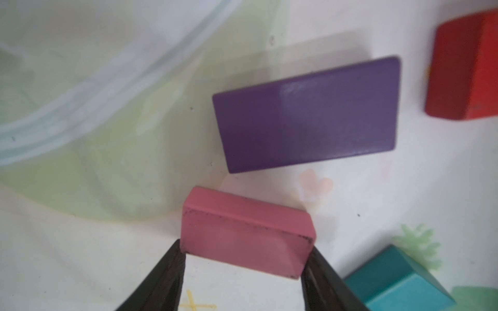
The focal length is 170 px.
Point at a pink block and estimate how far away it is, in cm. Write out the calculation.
Position in the image: (237, 230)
Edge pixels: (182, 218), (312, 247)
Apparent size = sqrt((312 - 182)^2 + (247 - 218)^2) = 133 px
Actual size: about 5.8 cm
Distance = focal length * actual size / apparent size = 170 * 5.8 / 133 = 7.4 cm
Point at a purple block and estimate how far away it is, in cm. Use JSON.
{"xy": [325, 114], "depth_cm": 6.0}
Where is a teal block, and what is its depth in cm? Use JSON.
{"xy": [393, 284], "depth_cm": 8.2}
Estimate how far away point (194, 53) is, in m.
0.071
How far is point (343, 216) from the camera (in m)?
0.087
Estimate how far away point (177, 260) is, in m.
0.083
